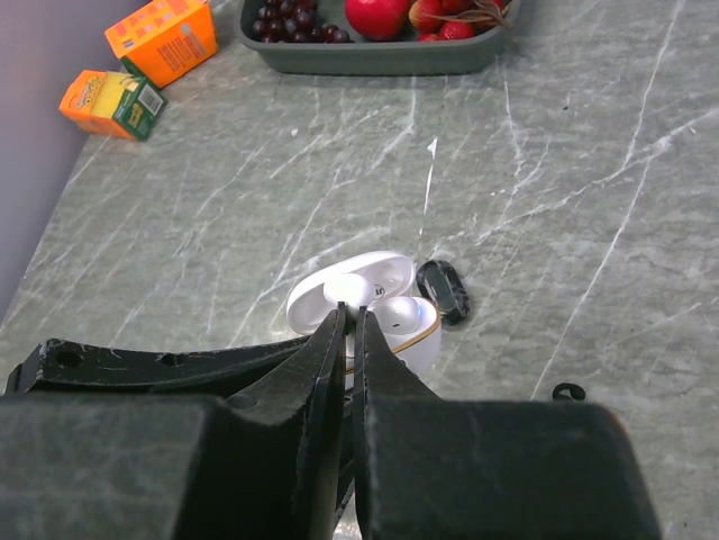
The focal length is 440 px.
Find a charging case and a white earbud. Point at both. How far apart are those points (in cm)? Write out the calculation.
Charging case: pixel (385, 269), depth: about 17.1 cm
White earbud: pixel (353, 289), depth: about 16.2 cm
Offset in the image plane: about 1.4 cm
Depth offset = 17.1 - 16.2 = 0.9 cm
Distance = sqrt(offset in the image plane^2 + depth offset^2) = sqrt(1.4^2 + 0.9^2) = 1.7 cm
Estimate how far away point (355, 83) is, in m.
0.562
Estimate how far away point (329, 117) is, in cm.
55.1
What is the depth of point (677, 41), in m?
0.482
